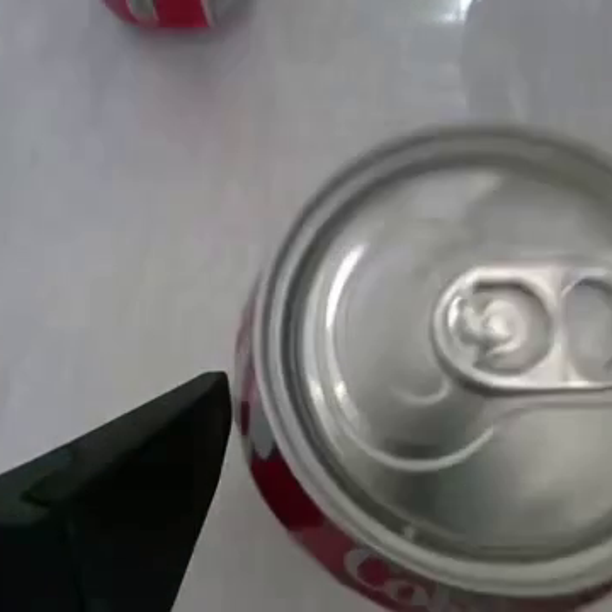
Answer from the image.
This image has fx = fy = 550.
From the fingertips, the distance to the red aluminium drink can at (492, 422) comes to 5.0 centimetres.
